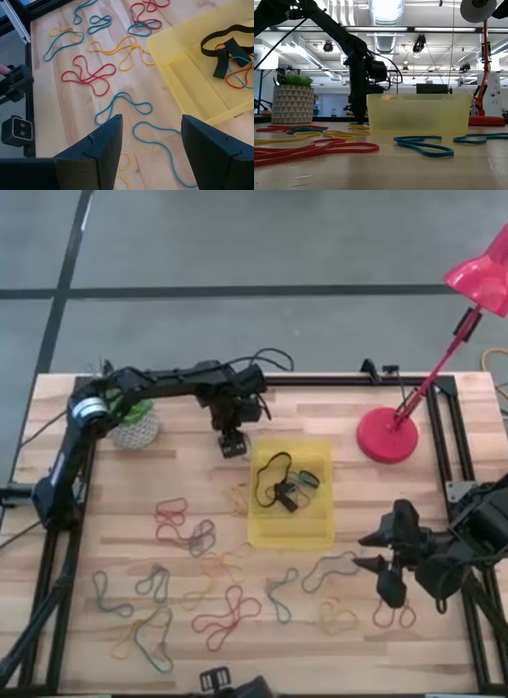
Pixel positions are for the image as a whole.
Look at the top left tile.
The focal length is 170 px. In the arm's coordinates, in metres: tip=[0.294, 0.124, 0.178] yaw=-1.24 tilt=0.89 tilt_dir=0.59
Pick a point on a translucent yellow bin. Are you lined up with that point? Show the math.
Translucent yellow bin: at (182, 68)
Spot straight below the gripper: (182, 160)
Error right in the picture ≈ 0.020 m
Error up in the picture ≈ 0.173 m
Picture right, in the arm's axes = (cos(yaw), sin(yaw)) = (cos(-1.24), sin(-1.24)) = (0.325, -0.946)
Picture up, in the arm's axes = (-sin(yaw), cos(yaw)) = (0.946, 0.325)
Move = error right × picture right + error up × picture up = 0.020 × (0.325, -0.946) + 0.173 × (0.946, 0.325) = (0.170, 0.037) m
Target = tip + move = (0.294, 0.124) + (0.170, 0.037) = (0.464, 0.161) m
Length of the move = √(0.170² + 0.037²) = 0.174 m
Lined up (within 0.02 m)? 0.174 ≥ 0.02, so no
